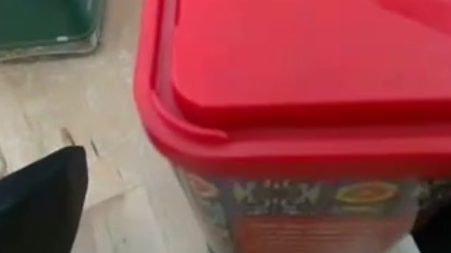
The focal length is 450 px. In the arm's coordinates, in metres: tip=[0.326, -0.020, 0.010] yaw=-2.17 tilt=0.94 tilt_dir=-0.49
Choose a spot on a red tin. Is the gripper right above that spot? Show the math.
Red tin: at (337, 53)
Where the gripper would land: (245, 170)
Gap right in the image ≈ 0.014 m
Gap up in the image ≈ -0.011 m, ignoring height (the point only appears above the landing spot because of the viewpoint)
Image right, in the arm's axes = (cos(yaw), sin(yaw)) = (cos(-2.17), sin(-2.17)) = (-0.564, -0.826)
Image up, in the arm's axes = (-sin(yaw), cos(yaw)) = (0.826, -0.564)
Move = gap right × image right + gap up × image up = 0.014 × (-0.564, -0.826) + (-0.011) × (0.826, -0.564) = (-0.017, -0.005) m
New position = tip + move = (0.326, -0.020) + (-0.017, -0.005) = (0.309, -0.025) m
Distance to move = √((-0.017)² + (-0.005)²) = 0.018 m
Lined up (within 0.02 m)? 0.018 < 0.02, so yes
